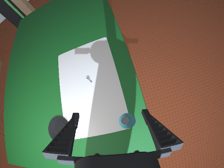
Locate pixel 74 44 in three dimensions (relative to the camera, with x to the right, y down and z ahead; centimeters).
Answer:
(-26.9, -28.0, 86.0)

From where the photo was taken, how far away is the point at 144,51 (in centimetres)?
169.6

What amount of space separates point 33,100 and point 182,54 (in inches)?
70.84

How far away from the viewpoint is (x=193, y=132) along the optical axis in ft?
4.083

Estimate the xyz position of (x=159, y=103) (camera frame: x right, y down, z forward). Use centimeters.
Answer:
(56.6, 23.7, 145.2)

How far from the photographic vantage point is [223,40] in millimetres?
1452

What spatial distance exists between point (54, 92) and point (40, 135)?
31.6 centimetres

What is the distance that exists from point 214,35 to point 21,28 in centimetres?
280.6

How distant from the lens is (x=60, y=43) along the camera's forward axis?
0.900 metres

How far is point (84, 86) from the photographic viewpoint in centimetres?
73.6

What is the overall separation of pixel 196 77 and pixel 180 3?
1.468 meters

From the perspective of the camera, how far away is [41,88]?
0.810 meters

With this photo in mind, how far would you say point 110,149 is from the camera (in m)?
0.601

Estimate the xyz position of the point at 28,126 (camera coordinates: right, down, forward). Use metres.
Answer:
(-0.587, 0.311, 0.742)

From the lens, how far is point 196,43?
1.555 meters

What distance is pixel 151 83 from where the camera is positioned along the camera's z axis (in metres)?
1.548
